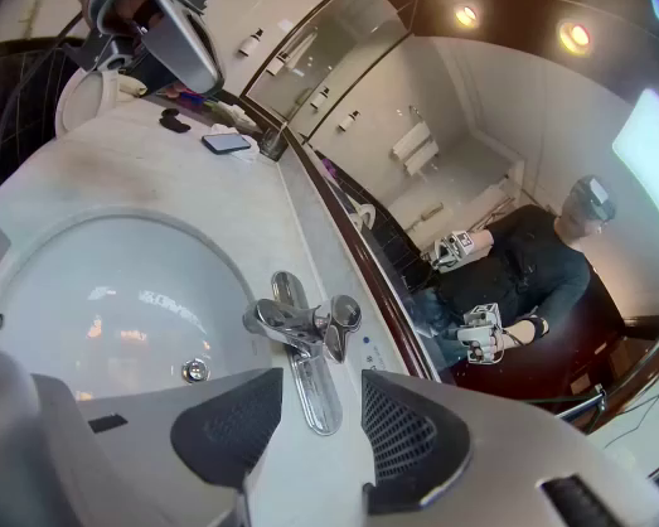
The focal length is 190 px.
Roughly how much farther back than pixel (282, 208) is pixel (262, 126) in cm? The gap is 26.7 cm.
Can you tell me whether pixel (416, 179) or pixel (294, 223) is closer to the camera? Pixel (294, 223), I think.
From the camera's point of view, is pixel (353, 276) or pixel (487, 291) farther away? The more distant is pixel (487, 291).
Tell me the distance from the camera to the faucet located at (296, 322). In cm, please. Around 20.6 cm.
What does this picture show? It shows a wrist or gripper camera's view of a bathroom sink with a chrome faucet beside a large mirror reflecting a person in dark clothes.
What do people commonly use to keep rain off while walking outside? An umbrella
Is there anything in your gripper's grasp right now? No, the gripper's dark fingers are apart with nothing held between them.
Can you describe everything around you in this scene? You are above a white bathroom sink with a chrome faucet, set in a pale countertop with a phone and some small items at the far end. A large mirror along the counter reflects a person in dark clothes and a cap, with devices on both hands. The reflection also shows pale walls, and there are bright lights overhead.
